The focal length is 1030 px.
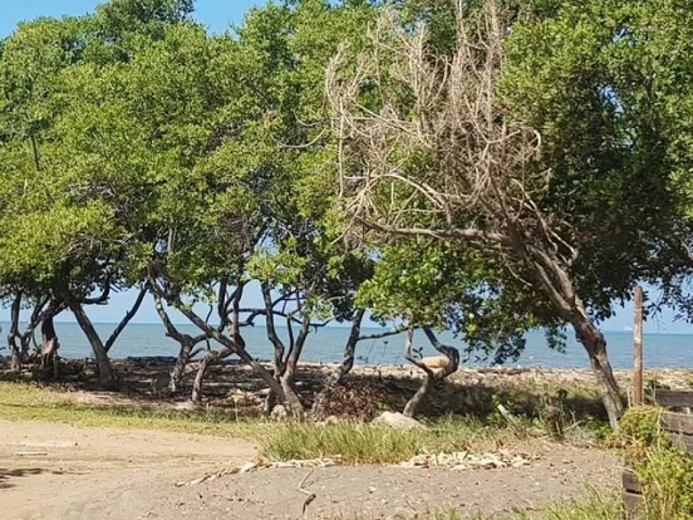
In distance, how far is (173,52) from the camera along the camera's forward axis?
23193 mm

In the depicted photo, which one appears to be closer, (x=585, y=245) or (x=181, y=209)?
(x=585, y=245)

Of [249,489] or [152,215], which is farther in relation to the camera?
[152,215]

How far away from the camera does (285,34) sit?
23959mm

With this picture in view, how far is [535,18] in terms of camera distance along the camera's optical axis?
17981 millimetres

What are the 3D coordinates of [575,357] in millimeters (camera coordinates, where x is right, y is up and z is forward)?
(16092, -6856, 73958)

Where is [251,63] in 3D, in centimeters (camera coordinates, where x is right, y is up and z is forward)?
(-201, 417, 2182)

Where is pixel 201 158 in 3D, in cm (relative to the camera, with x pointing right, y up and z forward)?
(-298, 208, 2105)

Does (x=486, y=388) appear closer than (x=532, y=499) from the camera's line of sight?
No

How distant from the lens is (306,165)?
779 inches

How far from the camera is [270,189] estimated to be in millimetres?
21037

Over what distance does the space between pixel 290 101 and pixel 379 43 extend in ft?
22.7

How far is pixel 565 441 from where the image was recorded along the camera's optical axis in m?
13.2

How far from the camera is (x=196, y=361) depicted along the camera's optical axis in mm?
41371

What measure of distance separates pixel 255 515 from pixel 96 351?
22267 mm

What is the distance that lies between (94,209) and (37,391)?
366 inches

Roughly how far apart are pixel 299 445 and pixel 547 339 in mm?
7950

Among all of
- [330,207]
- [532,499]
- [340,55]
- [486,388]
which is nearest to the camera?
[532,499]

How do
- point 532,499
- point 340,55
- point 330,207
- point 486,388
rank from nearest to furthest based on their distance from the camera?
1. point 532,499
2. point 340,55
3. point 330,207
4. point 486,388

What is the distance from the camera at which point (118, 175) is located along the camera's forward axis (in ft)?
68.7

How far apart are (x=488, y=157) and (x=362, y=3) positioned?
10296 mm

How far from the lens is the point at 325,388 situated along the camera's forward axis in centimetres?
2305

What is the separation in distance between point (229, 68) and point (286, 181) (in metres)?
2.99
